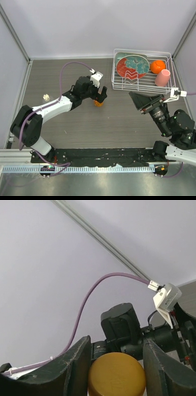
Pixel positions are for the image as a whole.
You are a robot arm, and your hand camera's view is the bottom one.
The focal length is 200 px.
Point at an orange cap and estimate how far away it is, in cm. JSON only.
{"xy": [117, 383], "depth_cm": 12.1}
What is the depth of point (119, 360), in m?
0.13
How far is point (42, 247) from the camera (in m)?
0.84
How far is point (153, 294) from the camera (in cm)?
110.5
